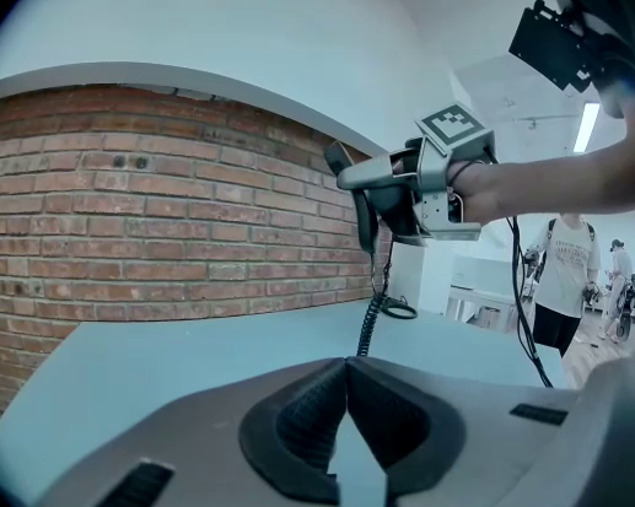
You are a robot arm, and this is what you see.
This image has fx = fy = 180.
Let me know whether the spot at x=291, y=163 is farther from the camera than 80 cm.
no
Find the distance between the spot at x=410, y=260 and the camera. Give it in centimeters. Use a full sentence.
The distance between the lens and the spot at x=410, y=260 is 83.9 cm.
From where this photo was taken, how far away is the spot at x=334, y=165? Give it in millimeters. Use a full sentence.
The camera sees the spot at x=334, y=165 at a depth of 259 mm.
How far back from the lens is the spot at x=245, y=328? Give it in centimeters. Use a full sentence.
Relative to the camera, the spot at x=245, y=328 sits at a depth of 49.5 cm.
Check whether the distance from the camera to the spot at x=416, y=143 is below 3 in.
no
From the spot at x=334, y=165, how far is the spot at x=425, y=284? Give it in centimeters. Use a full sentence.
The distance of the spot at x=334, y=165 from the spot at x=425, y=284 is about 79.8 cm.
